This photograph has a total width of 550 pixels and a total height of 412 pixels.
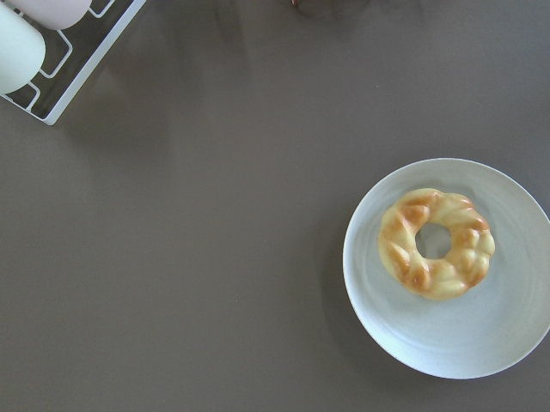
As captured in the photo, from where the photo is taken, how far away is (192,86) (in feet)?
1.41

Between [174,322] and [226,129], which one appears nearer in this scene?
[174,322]

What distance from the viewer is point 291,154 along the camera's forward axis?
1.349 ft

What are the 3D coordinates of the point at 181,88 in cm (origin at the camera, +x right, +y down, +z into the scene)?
(-10.1, -12.9, 42.9)

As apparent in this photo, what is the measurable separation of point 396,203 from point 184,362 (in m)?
0.25

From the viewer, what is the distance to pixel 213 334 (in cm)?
38.1

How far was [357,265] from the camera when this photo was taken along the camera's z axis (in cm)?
38.0

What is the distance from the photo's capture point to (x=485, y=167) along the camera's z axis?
0.38m

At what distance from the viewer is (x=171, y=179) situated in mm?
411

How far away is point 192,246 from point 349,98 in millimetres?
223

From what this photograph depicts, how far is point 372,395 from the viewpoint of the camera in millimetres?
365

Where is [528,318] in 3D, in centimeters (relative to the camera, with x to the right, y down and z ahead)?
(22.9, 9.9, 36.0)

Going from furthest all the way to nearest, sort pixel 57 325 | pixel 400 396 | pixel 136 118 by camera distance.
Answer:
1. pixel 136 118
2. pixel 57 325
3. pixel 400 396

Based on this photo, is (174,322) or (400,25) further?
(400,25)

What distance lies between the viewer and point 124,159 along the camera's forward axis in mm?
417

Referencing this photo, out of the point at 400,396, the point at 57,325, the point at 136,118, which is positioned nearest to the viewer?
the point at 400,396

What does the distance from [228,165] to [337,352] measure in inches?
8.34

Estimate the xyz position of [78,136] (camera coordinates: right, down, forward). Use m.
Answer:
(-0.209, -0.076, 0.424)

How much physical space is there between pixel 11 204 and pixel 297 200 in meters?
0.30

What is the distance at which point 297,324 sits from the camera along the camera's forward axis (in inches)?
14.95

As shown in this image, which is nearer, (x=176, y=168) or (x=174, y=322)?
(x=174, y=322)

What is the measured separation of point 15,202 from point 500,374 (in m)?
0.50

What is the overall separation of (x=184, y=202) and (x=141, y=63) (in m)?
0.17
